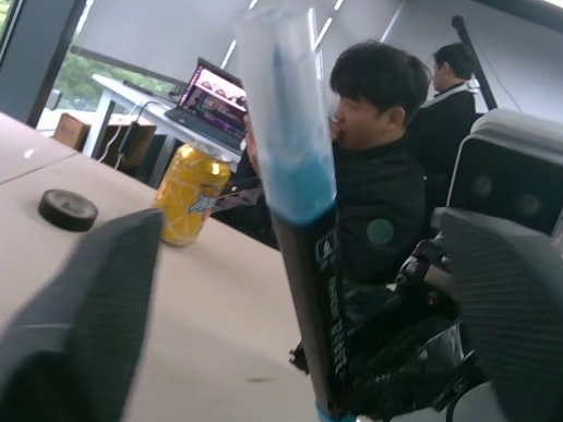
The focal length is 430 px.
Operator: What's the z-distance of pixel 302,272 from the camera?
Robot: That's 9.4 centimeters.
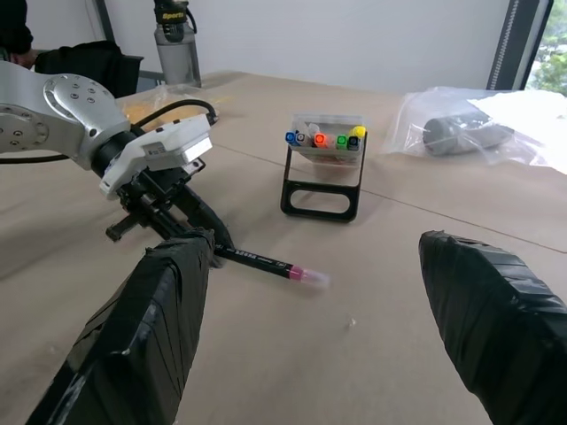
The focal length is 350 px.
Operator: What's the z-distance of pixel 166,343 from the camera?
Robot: That's 6.5 centimeters.
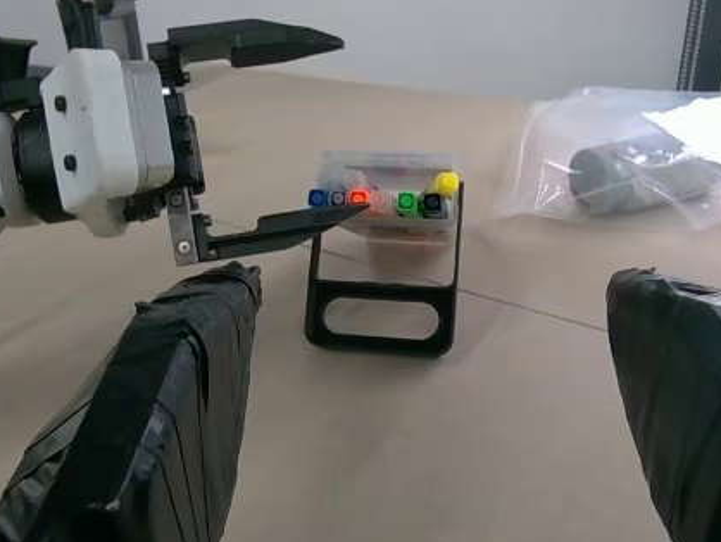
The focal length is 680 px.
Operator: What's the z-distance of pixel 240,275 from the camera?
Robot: That's 10.1 centimeters.
